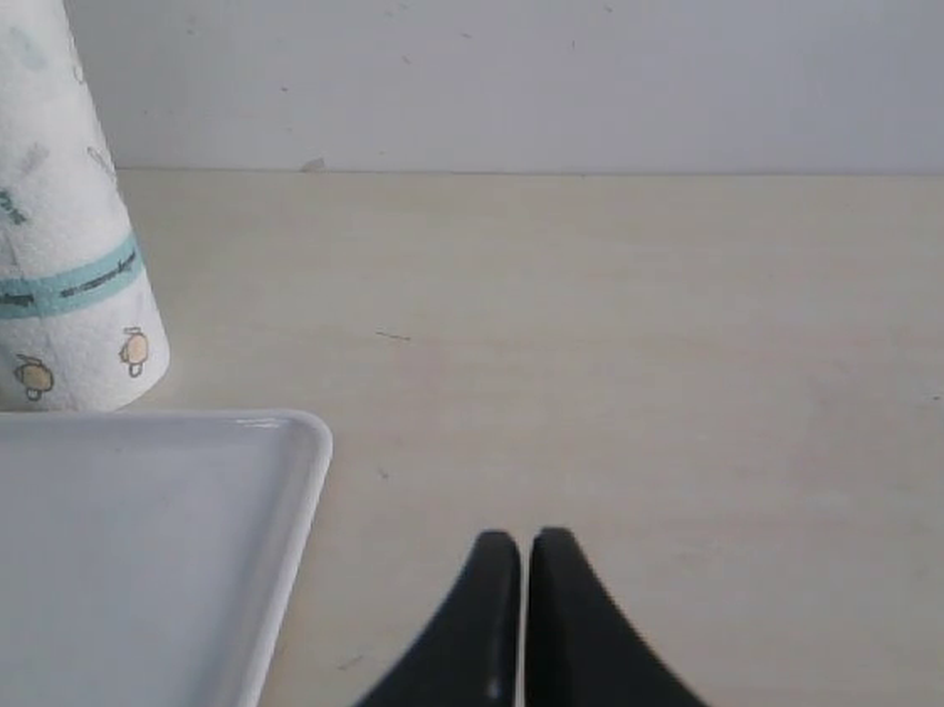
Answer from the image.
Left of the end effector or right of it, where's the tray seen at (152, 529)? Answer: left
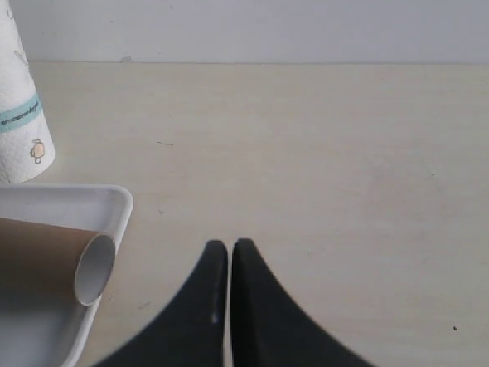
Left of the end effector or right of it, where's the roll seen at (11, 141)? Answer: left
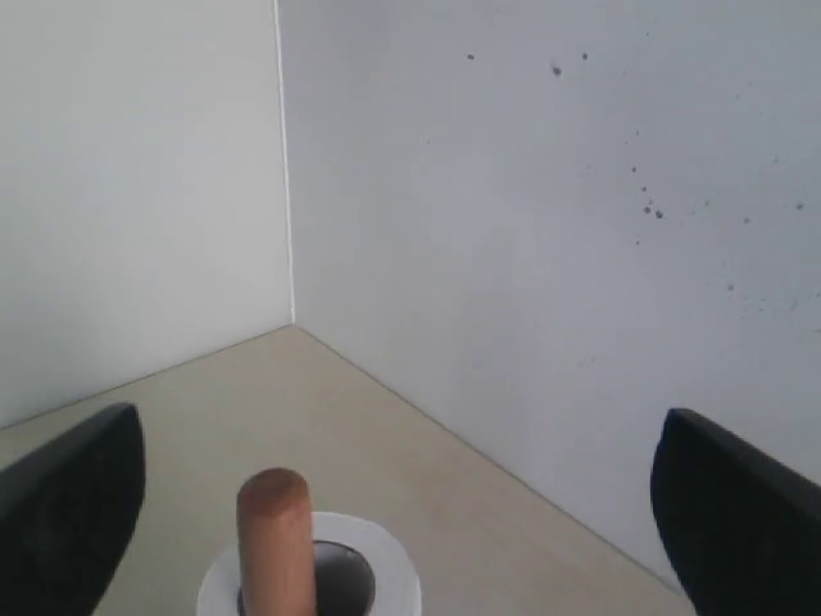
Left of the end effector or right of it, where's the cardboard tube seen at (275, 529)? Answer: left
